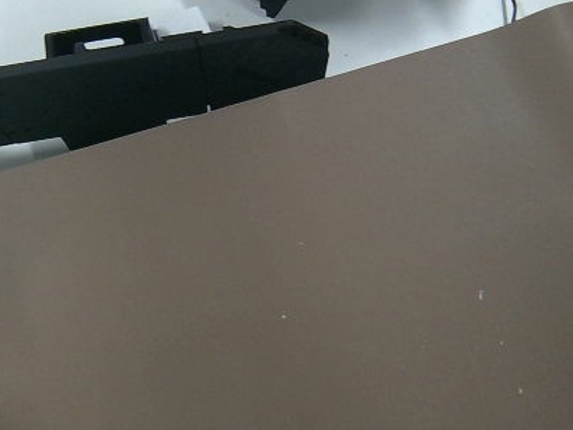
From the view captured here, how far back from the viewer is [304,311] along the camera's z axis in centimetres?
48.7

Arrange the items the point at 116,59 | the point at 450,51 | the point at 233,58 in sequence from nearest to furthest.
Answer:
the point at 116,59, the point at 233,58, the point at 450,51

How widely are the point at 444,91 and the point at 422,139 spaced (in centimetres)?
4.6

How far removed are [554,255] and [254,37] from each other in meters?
0.28

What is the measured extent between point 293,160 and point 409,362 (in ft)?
0.58

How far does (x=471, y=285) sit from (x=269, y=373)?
0.16m

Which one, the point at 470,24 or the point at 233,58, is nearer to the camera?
the point at 233,58

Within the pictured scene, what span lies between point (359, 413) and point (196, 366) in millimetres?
121

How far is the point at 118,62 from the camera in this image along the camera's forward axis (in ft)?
1.60

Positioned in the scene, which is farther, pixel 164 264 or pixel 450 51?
pixel 450 51

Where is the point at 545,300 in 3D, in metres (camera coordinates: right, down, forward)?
(0.190, 0.063, 0.497)

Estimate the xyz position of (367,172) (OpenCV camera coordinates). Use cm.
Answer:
(6.3, -3.3, 52.0)

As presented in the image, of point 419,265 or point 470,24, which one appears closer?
point 419,265

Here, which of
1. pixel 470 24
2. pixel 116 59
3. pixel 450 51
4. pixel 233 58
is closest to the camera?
pixel 116 59

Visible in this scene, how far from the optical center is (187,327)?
18.88 inches

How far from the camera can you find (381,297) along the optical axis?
49.3cm

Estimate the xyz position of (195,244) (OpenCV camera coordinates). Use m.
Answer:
(-0.070, 0.023, 0.498)

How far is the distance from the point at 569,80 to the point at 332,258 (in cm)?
24.4

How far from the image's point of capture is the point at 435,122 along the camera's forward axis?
534 millimetres

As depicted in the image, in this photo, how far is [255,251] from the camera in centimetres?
49.8

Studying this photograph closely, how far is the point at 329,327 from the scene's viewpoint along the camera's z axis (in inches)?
19.08

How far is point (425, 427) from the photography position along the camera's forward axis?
1.533ft

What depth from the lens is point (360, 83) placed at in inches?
21.30
